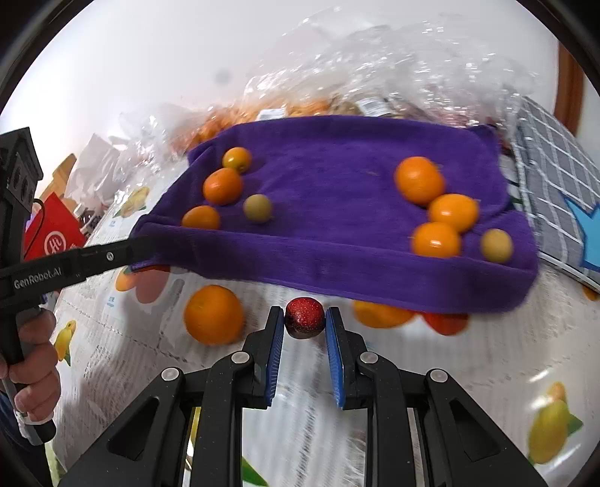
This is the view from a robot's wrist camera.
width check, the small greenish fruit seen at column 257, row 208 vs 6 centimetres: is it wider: no
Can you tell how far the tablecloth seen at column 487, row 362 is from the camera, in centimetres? 9.9 centimetres
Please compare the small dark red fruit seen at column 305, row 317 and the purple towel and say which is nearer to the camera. the small dark red fruit
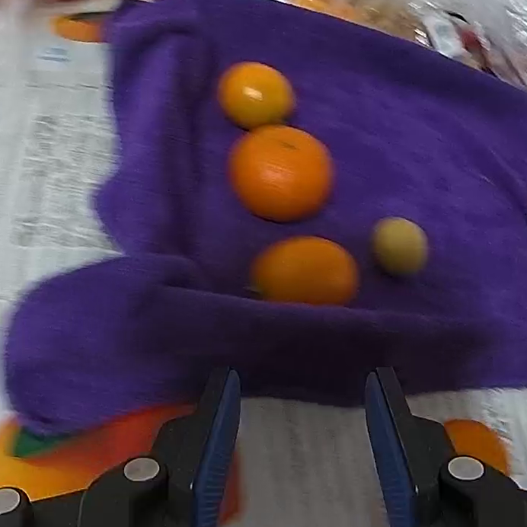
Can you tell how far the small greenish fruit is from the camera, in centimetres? 19.3 centimetres
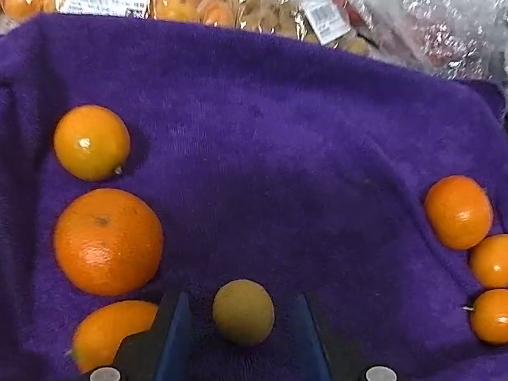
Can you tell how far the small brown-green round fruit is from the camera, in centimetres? 14.5 centimetres
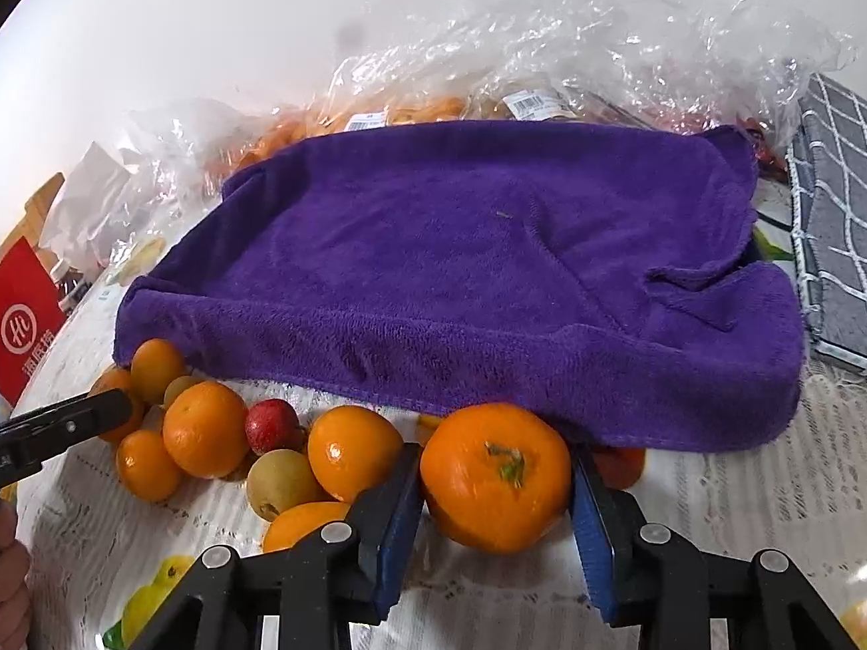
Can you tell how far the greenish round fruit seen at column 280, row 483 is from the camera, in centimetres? 11.2 centimetres
